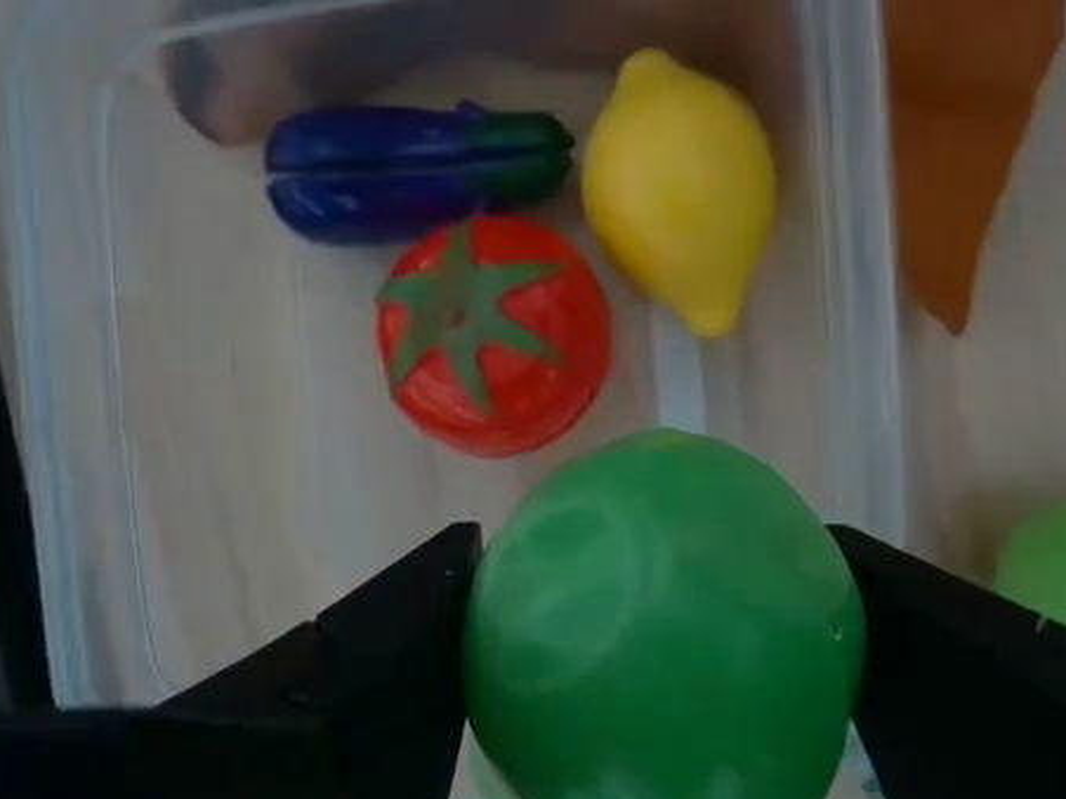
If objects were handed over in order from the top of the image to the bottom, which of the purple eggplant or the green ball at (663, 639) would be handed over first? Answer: the purple eggplant
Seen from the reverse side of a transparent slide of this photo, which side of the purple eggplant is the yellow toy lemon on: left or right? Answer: left
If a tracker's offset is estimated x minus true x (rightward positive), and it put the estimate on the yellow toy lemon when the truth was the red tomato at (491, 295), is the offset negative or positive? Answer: positive
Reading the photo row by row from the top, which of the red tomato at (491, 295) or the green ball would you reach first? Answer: the red tomato
